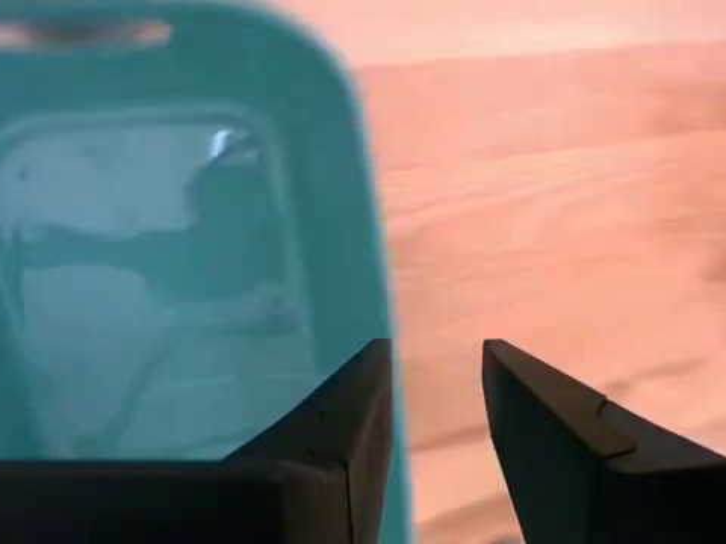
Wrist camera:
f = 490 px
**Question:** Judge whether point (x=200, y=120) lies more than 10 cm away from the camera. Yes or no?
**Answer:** yes

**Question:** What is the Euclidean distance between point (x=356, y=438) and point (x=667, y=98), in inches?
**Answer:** about 11.2 in

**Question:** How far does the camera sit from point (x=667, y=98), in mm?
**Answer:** about 261 mm

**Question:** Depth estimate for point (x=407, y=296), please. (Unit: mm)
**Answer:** about 243 mm

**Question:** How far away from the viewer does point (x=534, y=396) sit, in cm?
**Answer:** about 7.4 cm

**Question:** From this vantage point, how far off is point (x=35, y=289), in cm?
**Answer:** about 19.9 cm

